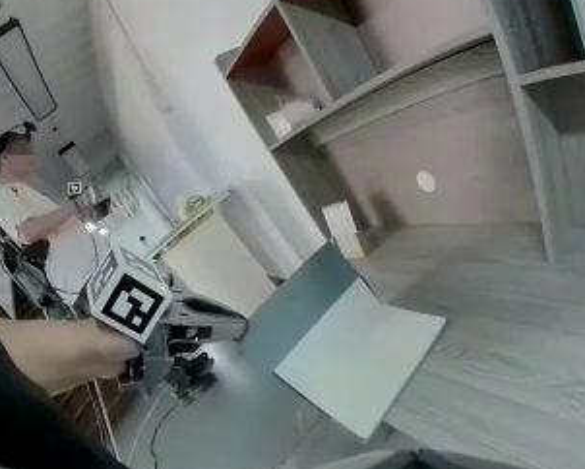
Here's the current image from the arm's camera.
(1) What is the depth value of the surface at (283, 107) in cm? Round it.
Solution: 77 centimetres.
(2) The surface at (254, 177) vs the surface at (487, 229): is the first one farther from the camera? Return a boolean.
Solution: True
(3) The surface at (487, 229) to the surface at (183, 268), how far in cm? Round it.
Solution: 111 centimetres.
